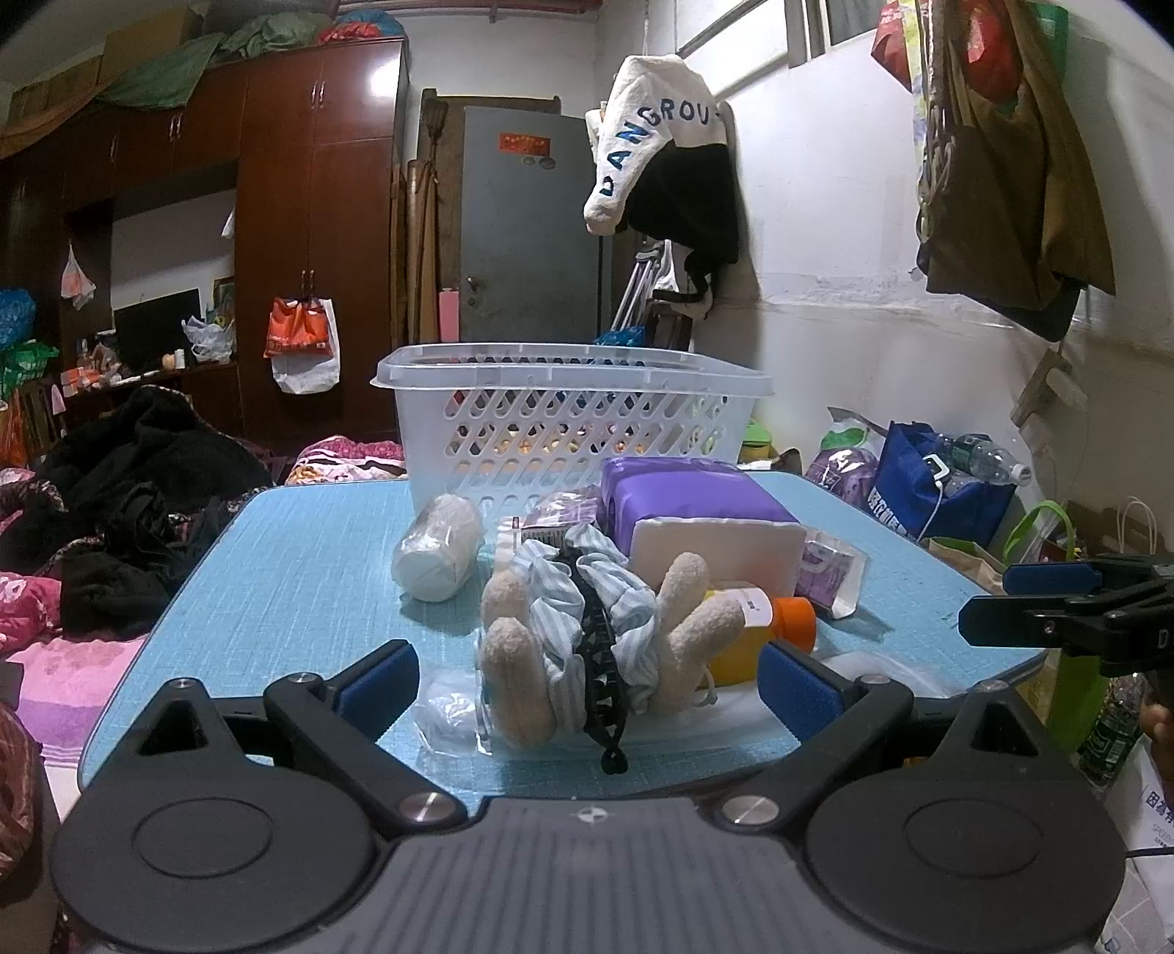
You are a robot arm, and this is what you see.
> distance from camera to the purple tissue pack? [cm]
Roughly 28.1 cm from the viewpoint.
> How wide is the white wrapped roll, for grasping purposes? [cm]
It's about 4.4 cm across.
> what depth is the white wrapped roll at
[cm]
That's 29.7 cm.
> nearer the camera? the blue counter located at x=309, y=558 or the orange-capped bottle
It looks like the orange-capped bottle is nearer.
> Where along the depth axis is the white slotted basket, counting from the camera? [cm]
35.2 cm.
